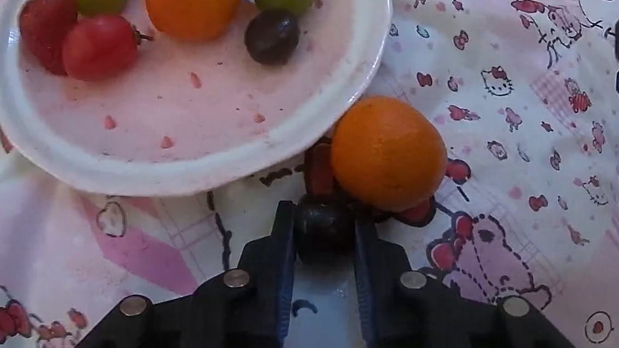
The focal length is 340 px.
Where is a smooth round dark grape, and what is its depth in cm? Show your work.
Location: (272, 34)
Edges: (244, 37), (299, 37)
Size in the image = 299 - 244 = 55 px
Physical size ~ 2.4 cm
Distance from the camera = focal length * physical size / size in the image = 340 * 2.4 / 55 = 14.8 cm
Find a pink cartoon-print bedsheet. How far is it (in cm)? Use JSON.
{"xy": [573, 199], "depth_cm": 12.9}
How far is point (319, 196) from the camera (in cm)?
11.6
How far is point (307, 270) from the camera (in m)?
0.112
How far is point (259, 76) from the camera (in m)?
0.146
